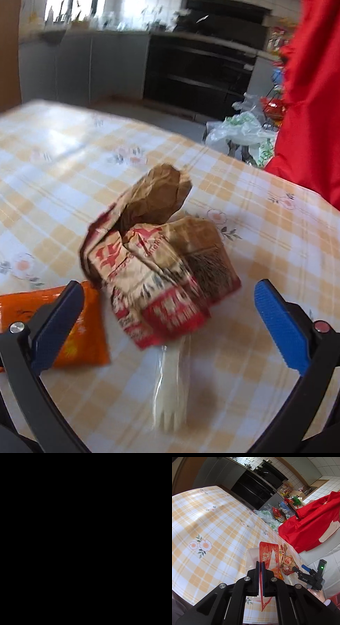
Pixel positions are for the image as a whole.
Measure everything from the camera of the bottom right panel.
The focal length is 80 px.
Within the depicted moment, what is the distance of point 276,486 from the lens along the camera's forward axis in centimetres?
178.9

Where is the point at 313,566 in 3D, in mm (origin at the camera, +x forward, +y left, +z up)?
(774, -714, -316)

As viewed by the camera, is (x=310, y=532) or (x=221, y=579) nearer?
(x=221, y=579)

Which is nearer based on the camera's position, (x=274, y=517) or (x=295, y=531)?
(x=295, y=531)

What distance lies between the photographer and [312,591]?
0.215m

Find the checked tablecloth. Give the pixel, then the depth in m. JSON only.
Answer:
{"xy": [196, 524], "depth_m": 0.204}

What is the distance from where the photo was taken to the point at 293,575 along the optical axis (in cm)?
42.1

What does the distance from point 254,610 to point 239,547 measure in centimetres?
22.3

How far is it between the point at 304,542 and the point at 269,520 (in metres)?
0.693

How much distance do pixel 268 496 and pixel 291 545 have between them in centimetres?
146.1

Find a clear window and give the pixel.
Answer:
(269, 555)

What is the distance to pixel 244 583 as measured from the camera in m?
0.077

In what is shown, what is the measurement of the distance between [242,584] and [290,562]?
339 millimetres

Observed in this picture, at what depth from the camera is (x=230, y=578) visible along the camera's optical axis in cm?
19.3

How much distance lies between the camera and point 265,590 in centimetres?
7.2

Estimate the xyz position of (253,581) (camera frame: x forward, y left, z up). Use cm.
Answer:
(8.5, 0.4, -4.8)

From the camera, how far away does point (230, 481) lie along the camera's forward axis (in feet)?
4.807

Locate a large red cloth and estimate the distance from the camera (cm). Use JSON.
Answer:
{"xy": [312, 524], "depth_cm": 51.7}

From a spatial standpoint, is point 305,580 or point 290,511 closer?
point 305,580

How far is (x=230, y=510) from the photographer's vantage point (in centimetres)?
37.7
